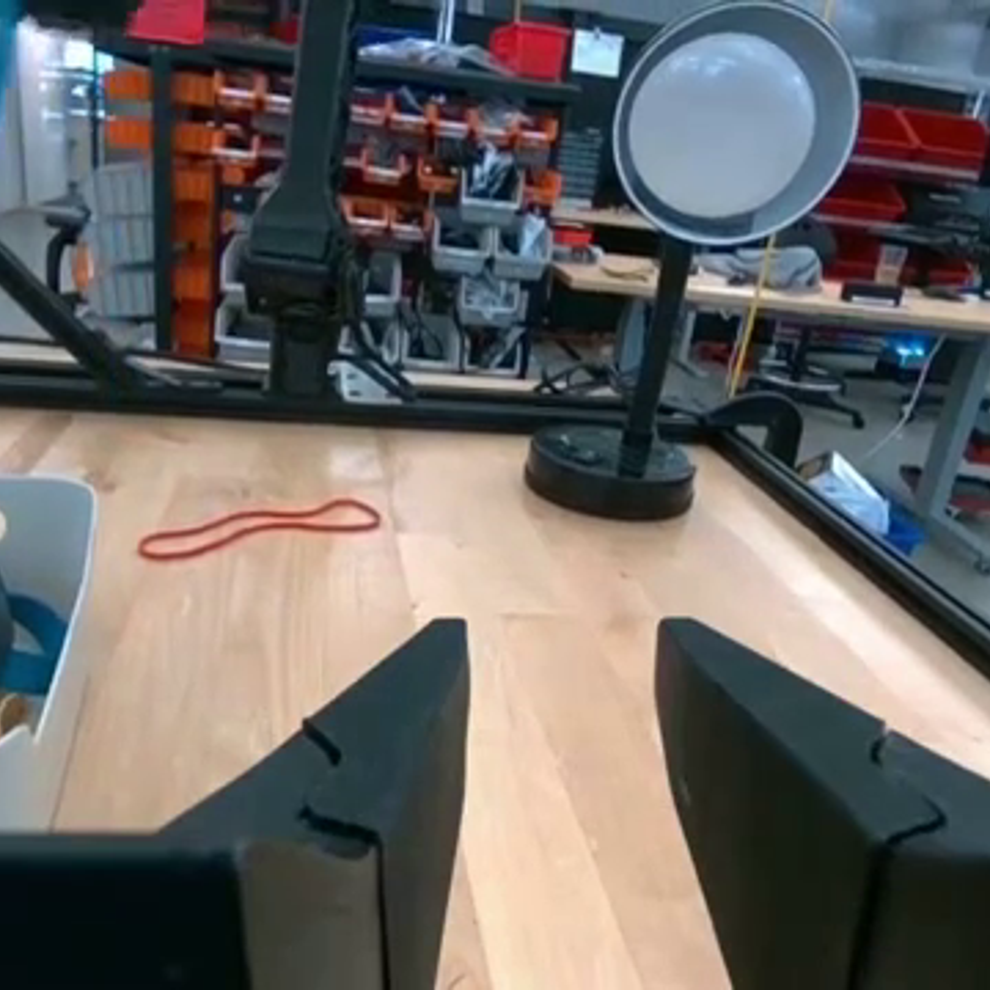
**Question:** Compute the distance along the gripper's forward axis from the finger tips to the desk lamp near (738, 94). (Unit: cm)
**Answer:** 40 centimetres.

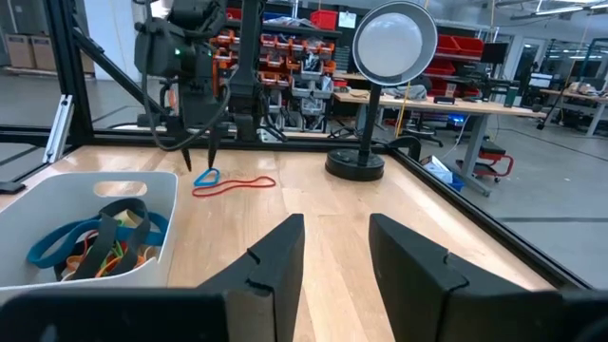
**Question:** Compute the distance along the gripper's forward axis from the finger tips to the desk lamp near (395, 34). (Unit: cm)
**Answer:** 40 centimetres.

